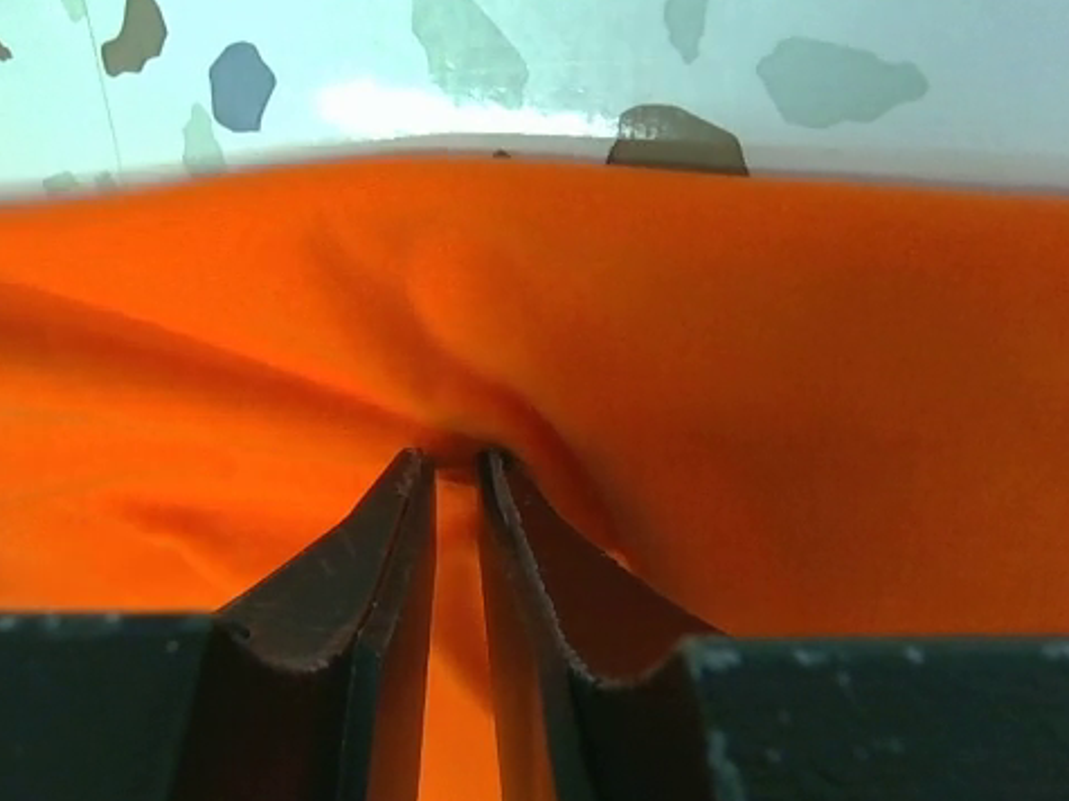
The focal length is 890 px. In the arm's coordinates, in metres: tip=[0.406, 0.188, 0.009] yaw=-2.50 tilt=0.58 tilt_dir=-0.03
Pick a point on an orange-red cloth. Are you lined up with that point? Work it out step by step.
Orange-red cloth: pixel (845, 410)
Spot straight below the gripper: (457, 464)
Error right in the image ≈ 0.057 m
Error up in the image ≈ 0.029 m
Image right, in the arm's axes = (cos(yaw), sin(yaw)) = (cos(-2.50), sin(-2.50)) = (-0.801, -0.598)
Image up, in the arm's axes = (-sin(yaw), cos(yaw)) = (0.598, -0.801)
Move = error right × image right + error up × image up = 0.057 × (-0.801, -0.598) + 0.029 × (0.598, -0.801) = (-0.028, -0.057) m
New position = tip + move = (0.406, 0.188) + (-0.028, -0.057) = (0.378, 0.131) m
Length of the move = √((-0.028)² + (-0.057)²) = 0.064 m
Lined up (within 0.02 m)? 0.064 ≥ 0.02, so no
